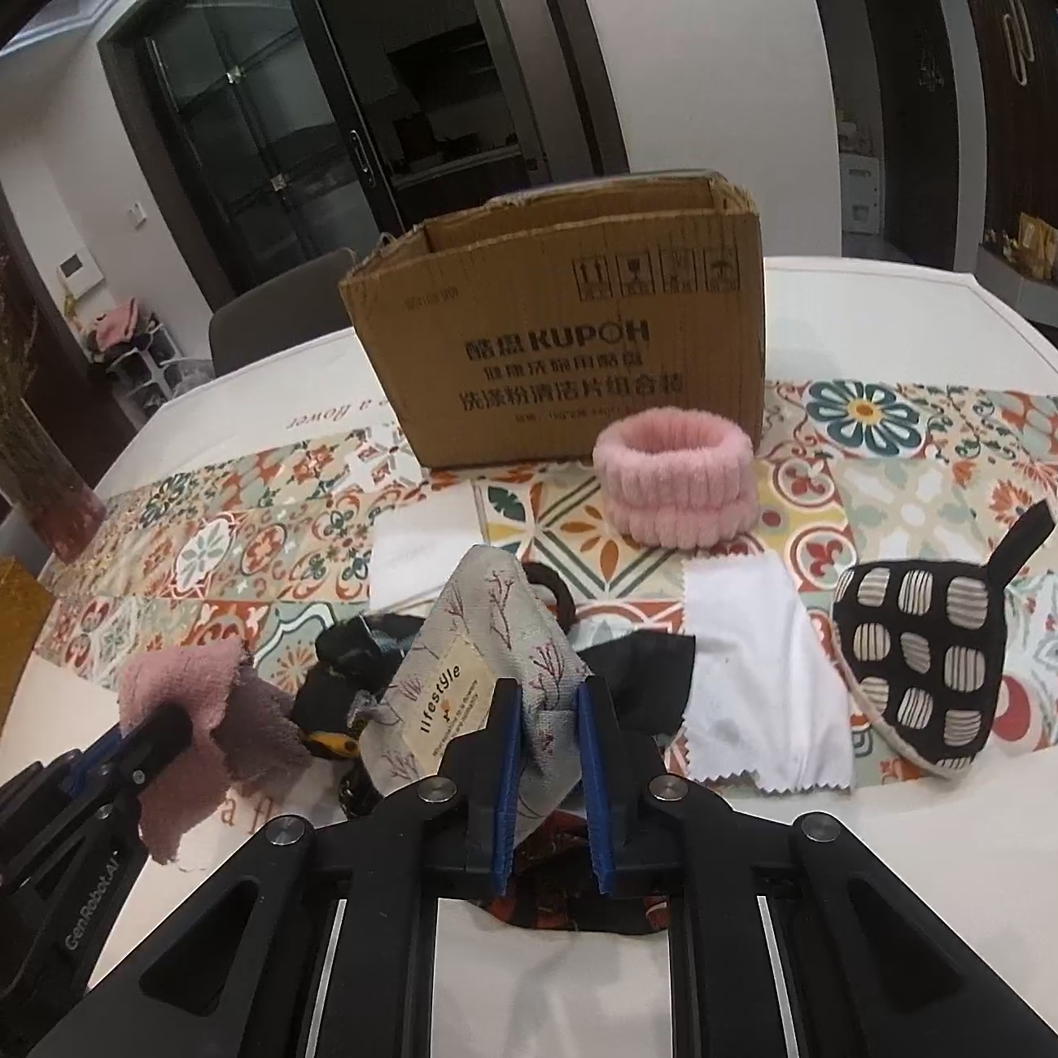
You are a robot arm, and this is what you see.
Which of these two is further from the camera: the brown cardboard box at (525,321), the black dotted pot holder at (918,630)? Between the brown cardboard box at (525,321) and the black dotted pot holder at (918,630), the one lying at greater depth is the brown cardboard box.
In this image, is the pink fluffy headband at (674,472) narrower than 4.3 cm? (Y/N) N
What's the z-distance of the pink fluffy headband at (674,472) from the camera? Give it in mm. Seen from the camera, the pink fluffy headband at (674,472) lies at a depth of 225 mm.
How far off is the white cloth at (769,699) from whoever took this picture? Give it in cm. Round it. The camera is separated from the white cloth at (769,699) by 19 cm.
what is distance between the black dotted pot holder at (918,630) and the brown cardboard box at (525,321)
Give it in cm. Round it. Taking depth into account, the black dotted pot holder at (918,630) and the brown cardboard box at (525,321) are 23 cm apart.
